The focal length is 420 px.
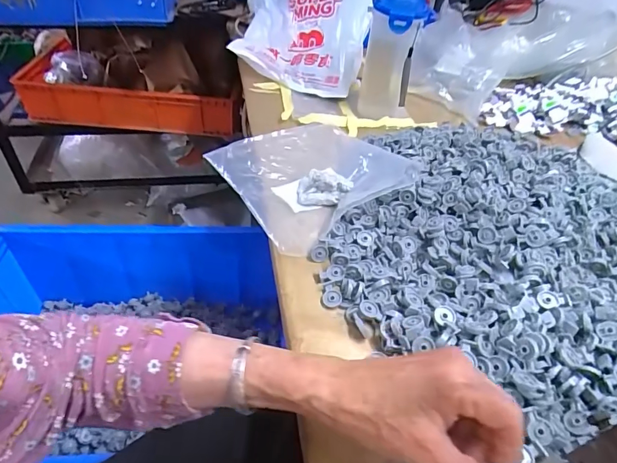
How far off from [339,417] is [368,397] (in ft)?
0.076

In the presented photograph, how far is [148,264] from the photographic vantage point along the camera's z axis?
80.3 centimetres

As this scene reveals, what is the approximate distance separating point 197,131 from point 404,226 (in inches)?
34.61

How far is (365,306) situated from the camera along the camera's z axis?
1.341 feet

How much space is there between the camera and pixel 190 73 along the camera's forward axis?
1.205m

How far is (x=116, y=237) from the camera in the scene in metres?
0.769

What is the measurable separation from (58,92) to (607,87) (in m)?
1.311

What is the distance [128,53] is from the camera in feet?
4.337

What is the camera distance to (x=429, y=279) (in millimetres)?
447

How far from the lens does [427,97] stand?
758 millimetres

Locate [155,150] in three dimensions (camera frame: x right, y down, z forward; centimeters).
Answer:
(-56.8, -30.2, 154.3)

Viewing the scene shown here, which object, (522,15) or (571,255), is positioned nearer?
(571,255)

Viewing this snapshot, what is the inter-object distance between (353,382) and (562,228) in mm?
352

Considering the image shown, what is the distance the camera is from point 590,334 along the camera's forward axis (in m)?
0.368

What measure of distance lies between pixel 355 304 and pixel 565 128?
56.4 centimetres

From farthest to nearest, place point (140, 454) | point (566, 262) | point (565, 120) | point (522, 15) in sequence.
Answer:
point (522, 15) > point (565, 120) > point (140, 454) > point (566, 262)

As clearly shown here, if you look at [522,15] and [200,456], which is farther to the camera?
[522,15]

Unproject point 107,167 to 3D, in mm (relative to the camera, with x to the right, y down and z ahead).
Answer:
(-739, -234, 1527)

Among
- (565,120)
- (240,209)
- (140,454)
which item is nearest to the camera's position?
(140,454)

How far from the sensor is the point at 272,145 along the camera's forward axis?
0.594 metres

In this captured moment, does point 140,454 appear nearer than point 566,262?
No

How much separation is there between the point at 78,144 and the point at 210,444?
1303 millimetres

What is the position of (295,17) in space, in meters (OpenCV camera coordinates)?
(-0.025, -0.404, 0.785)
